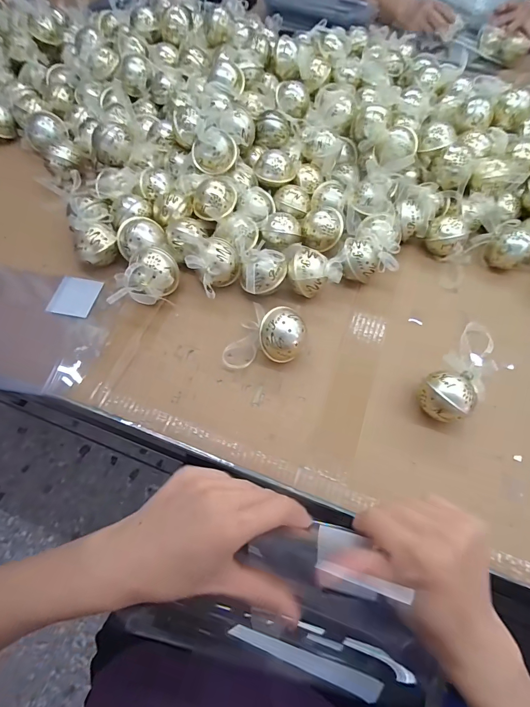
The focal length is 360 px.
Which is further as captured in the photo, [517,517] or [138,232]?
[138,232]

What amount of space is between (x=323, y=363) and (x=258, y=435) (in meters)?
0.117

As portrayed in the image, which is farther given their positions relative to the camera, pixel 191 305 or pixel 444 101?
pixel 444 101

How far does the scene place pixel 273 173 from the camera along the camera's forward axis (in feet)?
1.670

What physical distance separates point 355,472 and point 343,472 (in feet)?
0.037

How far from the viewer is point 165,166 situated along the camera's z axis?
0.534 metres

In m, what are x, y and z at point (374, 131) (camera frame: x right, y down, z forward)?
(0.159, -0.323, 0.522)

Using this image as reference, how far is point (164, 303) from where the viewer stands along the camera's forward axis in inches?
17.89

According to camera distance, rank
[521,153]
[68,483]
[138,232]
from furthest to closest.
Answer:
[68,483] → [521,153] → [138,232]

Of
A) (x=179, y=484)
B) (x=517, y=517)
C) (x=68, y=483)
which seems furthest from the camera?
(x=68, y=483)

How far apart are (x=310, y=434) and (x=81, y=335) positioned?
0.943 feet

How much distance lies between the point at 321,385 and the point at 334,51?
2.025ft

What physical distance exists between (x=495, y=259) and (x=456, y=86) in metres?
0.320

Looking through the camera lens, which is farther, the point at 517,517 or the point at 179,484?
the point at 517,517

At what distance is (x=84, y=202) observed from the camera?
1.532 feet

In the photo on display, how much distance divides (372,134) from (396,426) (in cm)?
42.2

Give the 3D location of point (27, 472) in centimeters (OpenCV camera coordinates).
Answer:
(-73.1, 36.5, 110.5)

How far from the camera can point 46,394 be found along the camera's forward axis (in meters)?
0.385

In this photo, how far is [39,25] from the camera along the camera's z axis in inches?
26.11

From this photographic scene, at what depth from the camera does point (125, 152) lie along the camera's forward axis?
506 mm

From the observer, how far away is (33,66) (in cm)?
66.8

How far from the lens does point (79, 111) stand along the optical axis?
0.588 meters

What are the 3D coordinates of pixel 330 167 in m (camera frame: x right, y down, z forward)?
(0.097, -0.276, 0.534)
